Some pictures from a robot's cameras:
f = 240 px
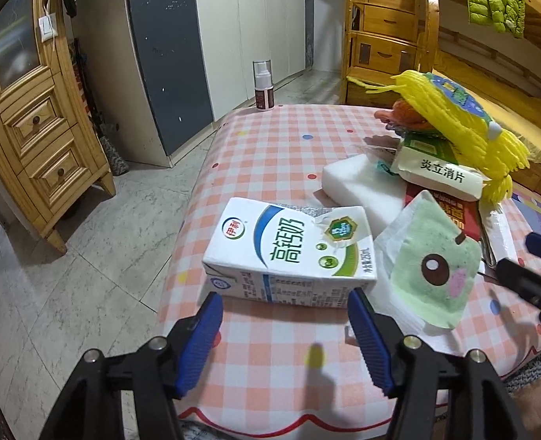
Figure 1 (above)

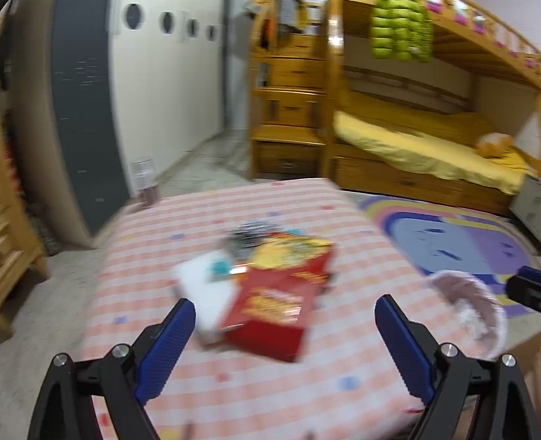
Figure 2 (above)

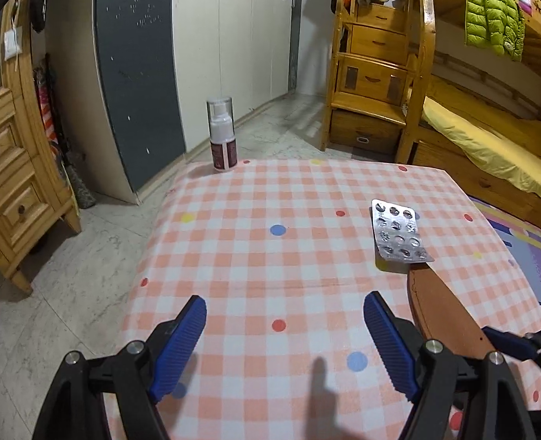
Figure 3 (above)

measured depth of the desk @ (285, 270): 194mm
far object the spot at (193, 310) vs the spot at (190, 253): The spot at (190, 253)
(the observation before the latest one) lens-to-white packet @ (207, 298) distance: 226mm
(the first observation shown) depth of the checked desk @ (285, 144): 313mm
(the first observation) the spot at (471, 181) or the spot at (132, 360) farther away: The spot at (471, 181)
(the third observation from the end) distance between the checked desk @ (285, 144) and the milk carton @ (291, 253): 203mm
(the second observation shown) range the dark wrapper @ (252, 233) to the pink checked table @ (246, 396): 220mm
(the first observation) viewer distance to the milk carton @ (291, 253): 150mm
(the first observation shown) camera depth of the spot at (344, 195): 207mm
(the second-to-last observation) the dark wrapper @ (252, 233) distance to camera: 344mm
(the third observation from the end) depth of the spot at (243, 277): 145mm
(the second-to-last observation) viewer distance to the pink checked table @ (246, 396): 168mm
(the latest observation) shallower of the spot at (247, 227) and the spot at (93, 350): The spot at (247, 227)
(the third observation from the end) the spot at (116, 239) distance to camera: 806mm
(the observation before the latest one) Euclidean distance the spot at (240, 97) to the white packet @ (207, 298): 2770mm
